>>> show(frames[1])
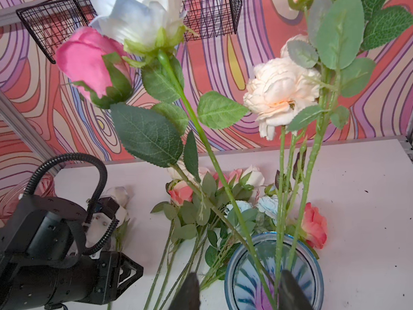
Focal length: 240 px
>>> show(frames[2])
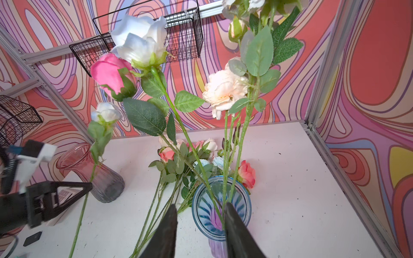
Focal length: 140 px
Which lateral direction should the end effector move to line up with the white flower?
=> left
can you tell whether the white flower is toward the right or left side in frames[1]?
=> right
